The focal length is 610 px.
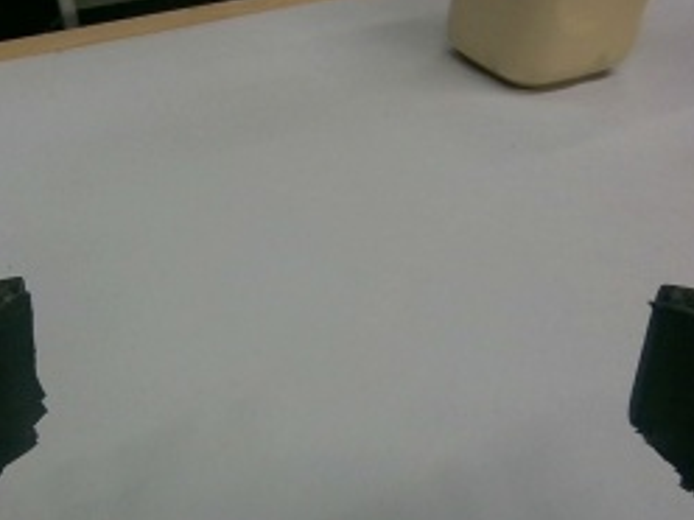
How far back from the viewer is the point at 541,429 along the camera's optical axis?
0.174 meters

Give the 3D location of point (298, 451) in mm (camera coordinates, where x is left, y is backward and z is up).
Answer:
(13, -162, -52)

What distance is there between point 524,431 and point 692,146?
19.7 centimetres

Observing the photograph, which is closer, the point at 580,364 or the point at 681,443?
the point at 681,443

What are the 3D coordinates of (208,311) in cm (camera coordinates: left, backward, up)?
(4.7, -20.0, -1.7)

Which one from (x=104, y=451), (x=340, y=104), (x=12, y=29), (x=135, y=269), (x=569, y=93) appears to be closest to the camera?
(x=104, y=451)

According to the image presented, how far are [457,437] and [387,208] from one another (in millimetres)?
109

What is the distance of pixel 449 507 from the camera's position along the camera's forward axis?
15.3cm

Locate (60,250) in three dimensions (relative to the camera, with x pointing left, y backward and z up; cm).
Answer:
(10.9, -21.9, 0.4)

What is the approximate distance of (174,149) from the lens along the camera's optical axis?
0.279m

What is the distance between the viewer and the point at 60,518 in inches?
5.56

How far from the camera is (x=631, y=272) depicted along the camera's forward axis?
0.229 m

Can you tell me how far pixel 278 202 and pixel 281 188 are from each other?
0.43 inches

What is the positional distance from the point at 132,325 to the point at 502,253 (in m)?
0.136

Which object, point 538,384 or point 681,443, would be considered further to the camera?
point 538,384

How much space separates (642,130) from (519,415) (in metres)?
0.196

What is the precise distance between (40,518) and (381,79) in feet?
0.921

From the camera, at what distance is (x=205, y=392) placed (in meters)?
0.175

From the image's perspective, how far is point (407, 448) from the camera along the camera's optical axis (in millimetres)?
165

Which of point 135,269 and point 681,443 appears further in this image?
point 135,269

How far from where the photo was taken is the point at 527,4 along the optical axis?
31.3 centimetres

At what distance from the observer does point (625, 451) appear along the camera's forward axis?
17.0 cm

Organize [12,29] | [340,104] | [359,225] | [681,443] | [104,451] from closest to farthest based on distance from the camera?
[681,443], [104,451], [359,225], [340,104], [12,29]
